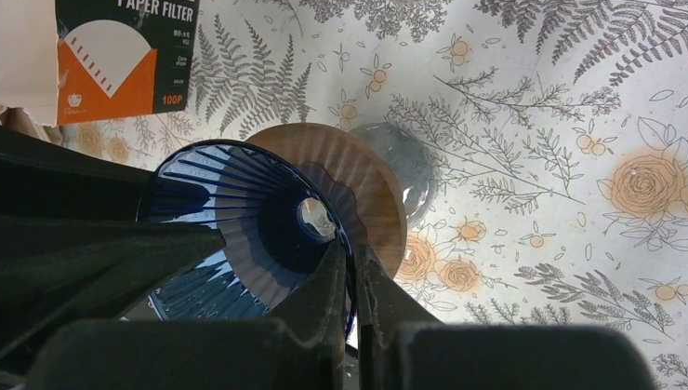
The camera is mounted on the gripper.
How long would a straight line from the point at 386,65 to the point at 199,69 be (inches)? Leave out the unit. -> 6.8
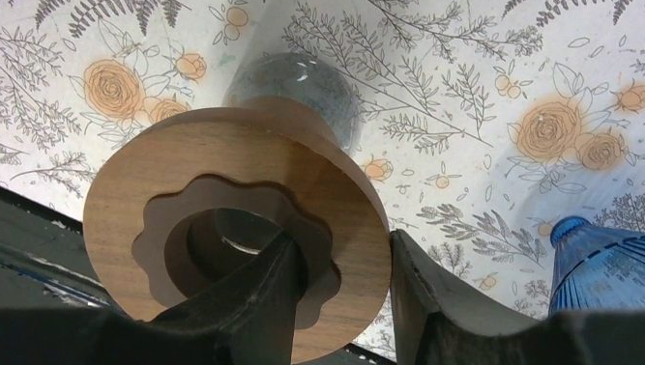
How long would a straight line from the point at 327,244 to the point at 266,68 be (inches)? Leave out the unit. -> 6.8
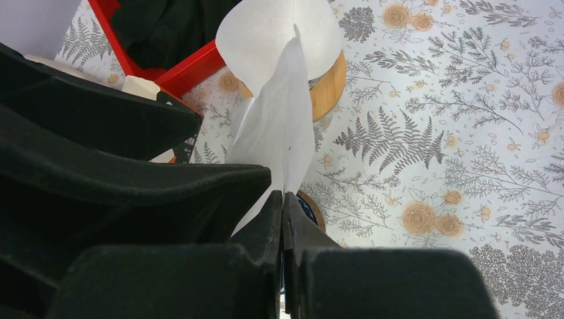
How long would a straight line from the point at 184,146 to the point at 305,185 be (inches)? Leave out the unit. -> 7.9
